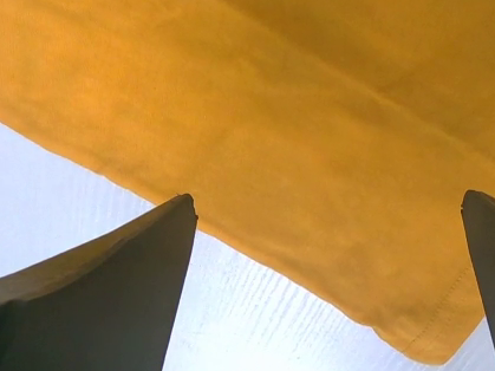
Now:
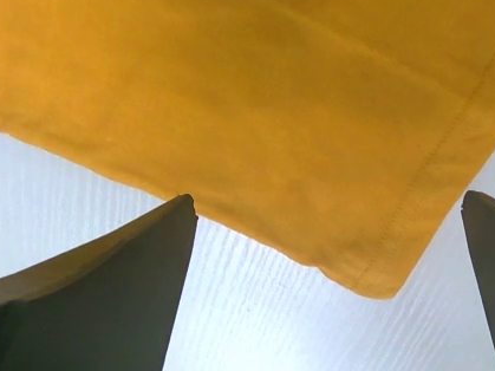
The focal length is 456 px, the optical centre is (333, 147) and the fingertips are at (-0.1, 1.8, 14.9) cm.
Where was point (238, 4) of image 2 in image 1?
[328, 84]
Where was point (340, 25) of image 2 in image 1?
[422, 110]
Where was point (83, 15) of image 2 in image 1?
[186, 81]
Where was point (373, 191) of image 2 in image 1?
[434, 263]
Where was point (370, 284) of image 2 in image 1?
[421, 350]
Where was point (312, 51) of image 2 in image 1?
[392, 130]
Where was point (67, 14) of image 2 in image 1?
[173, 79]
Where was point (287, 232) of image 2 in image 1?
[346, 290]
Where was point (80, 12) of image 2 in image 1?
[185, 78]
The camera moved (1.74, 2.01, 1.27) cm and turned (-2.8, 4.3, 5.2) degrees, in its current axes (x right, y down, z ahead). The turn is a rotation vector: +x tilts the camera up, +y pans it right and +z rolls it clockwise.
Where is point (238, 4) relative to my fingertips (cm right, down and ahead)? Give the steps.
In image 1: (328, 84)
Lens distortion: small
Without the rotation = (328, 84) rotated by (2.8, -4.3, -5.2) degrees = (287, 63)
Parallax in y = 63 - 4 = 59 px
Pixels from centre = 63 - 147 = -84 px
Depth = (focal length * move down - pixels from centre * move ahead) / parallax = (456 * 2.01 - (-84) * 1.27) / 59 = (916.56 - (-106.68)) / 59 = 1023.24 / 59 = 17.3 cm
Right of the camera = (x - centre x) * depth / focal length = (238 - 333) * 17.3 / 456 = -3.6 cm
Down from the camera = (y - centre y) * depth / focal length = (4 - 147) * 17.3 / 456 = -5.4 cm
From the fingertips = (right, down, depth) - fingertips = (-3.6, -5.4, 17.3) - (-0.1, 1.8, 14.9) = (-3.5, -7.2, 2.4) cm
Between the fingers? no
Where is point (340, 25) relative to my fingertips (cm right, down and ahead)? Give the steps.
In image 1: (422, 110)
Lens distortion: small
Without the rotation = (422, 110) rotated by (2.8, -4.3, -5.2) degrees = (383, 82)
Parallax in y = 82 - 25 = 57 px
Pixels from centre = 82 - 147 = -65 px
Depth = (focal length * move down - pixels from centre * move ahead) / parallax = (456 * 2.01 - (-65) * 1.27) / 57 = (916.56 - (-82.55)) / 57 = 999.11 / 57 = 17.5 cm
Right of the camera = (x - centre x) * depth / focal length = (340 - 333) * 17.5 / 456 = 0.3 cm
Down from the camera = (y - centre y) * depth / focal length = (25 - 147) * 17.5 / 456 = -4.7 cm
From the fingertips = (right, down, depth) - fingertips = (0.3, -4.7, 17.5) - (-0.1, 1.8, 14.9) = (0.4, -6.5, 2.6) cm
Between the fingers? no
